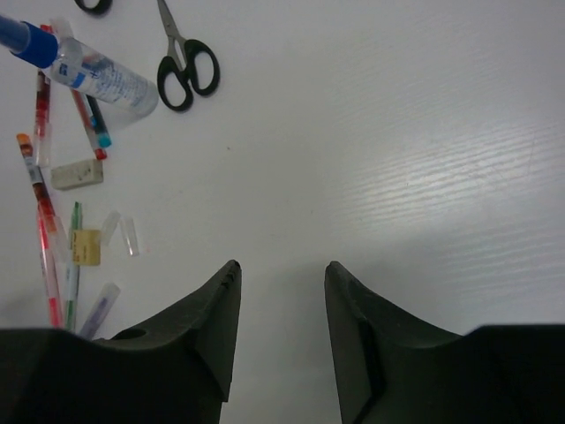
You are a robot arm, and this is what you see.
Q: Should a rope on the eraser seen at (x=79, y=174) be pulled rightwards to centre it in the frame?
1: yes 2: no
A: 1
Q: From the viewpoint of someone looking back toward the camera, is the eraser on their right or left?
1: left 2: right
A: 2
